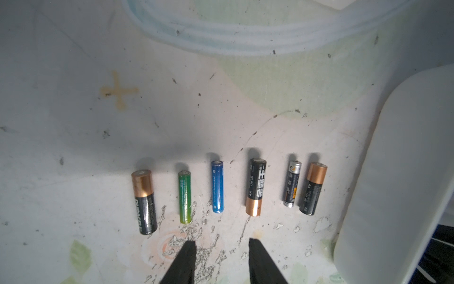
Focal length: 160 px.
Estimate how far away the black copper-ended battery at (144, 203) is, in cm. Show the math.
Real span ≈ 4.9 cm
Edge pixels: (140, 170), (148, 234)
Apparent span = sqrt((148 - 140)^2 + (234 - 170)^2) = 64 px
Depth = focal length * real span / apparent span = 160 * 4.9 / 64 = 12.2 cm
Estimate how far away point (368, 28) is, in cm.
13.4
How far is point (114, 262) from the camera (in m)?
0.144
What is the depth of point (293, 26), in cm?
12.3
